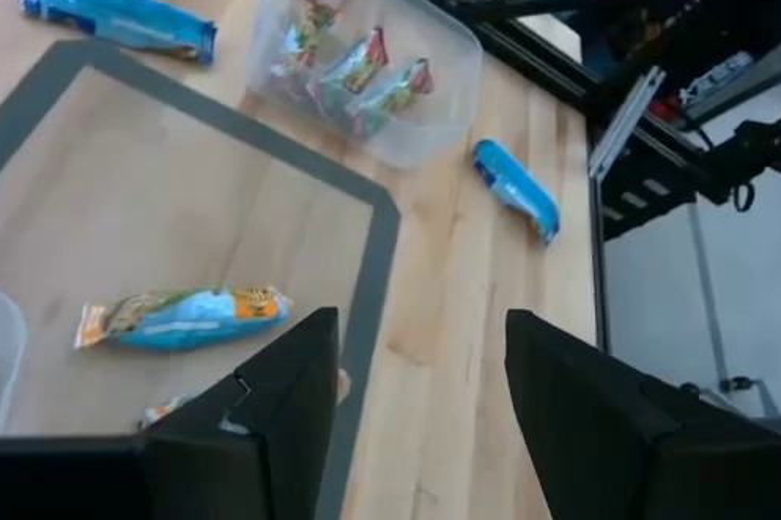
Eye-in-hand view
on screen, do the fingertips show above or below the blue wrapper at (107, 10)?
below
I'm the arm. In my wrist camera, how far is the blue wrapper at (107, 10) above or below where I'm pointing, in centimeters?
8.8 up
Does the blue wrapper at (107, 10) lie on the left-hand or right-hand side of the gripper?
left
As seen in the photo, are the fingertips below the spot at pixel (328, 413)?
no
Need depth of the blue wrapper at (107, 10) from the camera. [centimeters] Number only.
36.9
